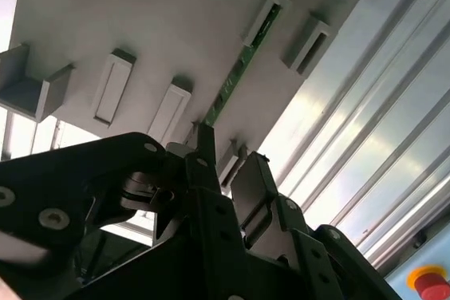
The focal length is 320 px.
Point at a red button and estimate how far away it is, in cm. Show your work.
Location: (434, 289)
Opposite edges: (420, 295), (445, 281)
Size in pixels = sqrt((445 - 420)^2 + (295 - 281)^2) = 29 px
Real size ≈ 2.6 cm
Depth = focal length * real size / size in pixels = 320 * 2.6 / 29 = 28.7 cm
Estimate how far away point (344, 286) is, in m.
0.10
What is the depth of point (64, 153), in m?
0.09
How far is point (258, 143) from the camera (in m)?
0.27
